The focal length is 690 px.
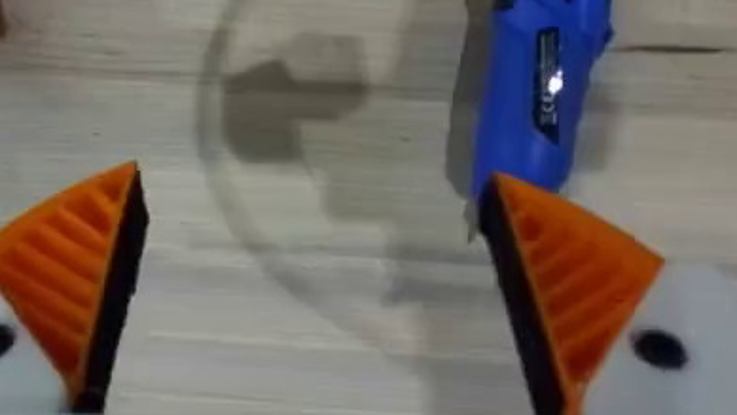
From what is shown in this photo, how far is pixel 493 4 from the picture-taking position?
0.318m

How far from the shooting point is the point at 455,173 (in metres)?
0.366

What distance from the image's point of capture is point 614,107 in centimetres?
35.9

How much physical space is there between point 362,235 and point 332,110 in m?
0.070

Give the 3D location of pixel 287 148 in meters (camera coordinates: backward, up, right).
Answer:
(-0.357, 0.031, -0.043)

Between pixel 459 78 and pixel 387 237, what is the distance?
9.2 centimetres

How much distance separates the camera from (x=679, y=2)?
0.343 metres

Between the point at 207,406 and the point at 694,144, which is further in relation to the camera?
the point at 207,406

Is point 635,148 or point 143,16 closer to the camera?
point 143,16

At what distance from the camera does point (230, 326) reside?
390mm

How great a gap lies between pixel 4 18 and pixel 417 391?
0.300 m

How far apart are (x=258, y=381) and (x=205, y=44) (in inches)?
7.63

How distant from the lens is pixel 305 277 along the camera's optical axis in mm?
382

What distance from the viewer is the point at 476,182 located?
33.7cm

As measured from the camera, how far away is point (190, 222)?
36.8 centimetres

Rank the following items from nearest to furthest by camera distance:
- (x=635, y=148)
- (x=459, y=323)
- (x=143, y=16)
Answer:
1. (x=143, y=16)
2. (x=635, y=148)
3. (x=459, y=323)

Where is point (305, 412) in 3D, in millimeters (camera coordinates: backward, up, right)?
(-410, -119, -37)

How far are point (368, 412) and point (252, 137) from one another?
0.175 m

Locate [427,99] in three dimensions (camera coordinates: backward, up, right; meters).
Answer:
(-0.353, 0.055, 0.029)

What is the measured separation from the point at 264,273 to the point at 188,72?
0.116 m

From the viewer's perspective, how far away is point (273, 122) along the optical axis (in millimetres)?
352

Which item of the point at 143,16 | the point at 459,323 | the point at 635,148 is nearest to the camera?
the point at 143,16
